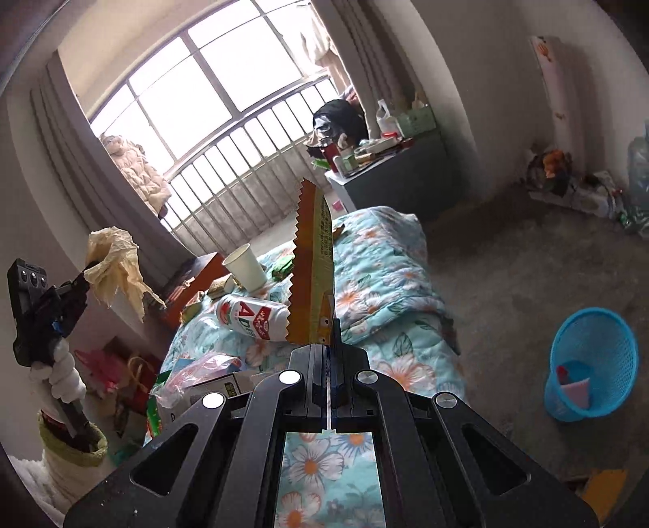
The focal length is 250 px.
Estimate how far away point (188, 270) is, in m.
1.243
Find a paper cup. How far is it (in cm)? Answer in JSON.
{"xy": [246, 268], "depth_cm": 48.5}
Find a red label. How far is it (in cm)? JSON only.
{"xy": [262, 323], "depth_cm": 33.9}
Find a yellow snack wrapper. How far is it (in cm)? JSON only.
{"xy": [310, 264], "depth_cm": 10.2}
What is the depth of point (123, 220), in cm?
109.9
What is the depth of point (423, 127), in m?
1.023
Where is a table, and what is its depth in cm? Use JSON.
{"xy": [390, 260], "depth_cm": 38.1}
